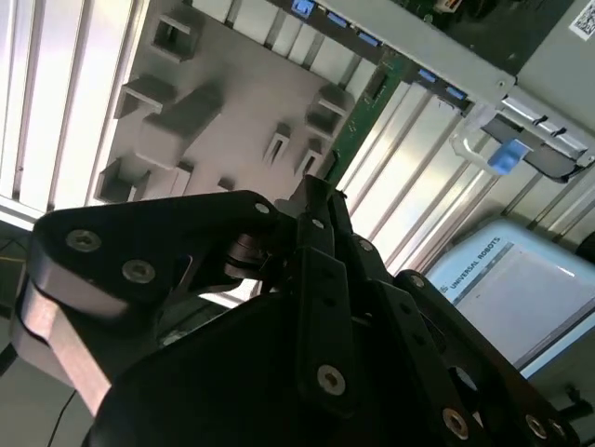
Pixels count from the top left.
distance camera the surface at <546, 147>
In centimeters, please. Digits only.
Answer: 23.0
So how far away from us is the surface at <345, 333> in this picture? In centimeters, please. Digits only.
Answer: 7.8
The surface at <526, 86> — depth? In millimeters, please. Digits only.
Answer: 197
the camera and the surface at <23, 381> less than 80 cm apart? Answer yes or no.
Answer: no
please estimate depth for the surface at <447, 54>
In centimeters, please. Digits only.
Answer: 18.6
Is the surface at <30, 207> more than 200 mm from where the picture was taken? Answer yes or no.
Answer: yes
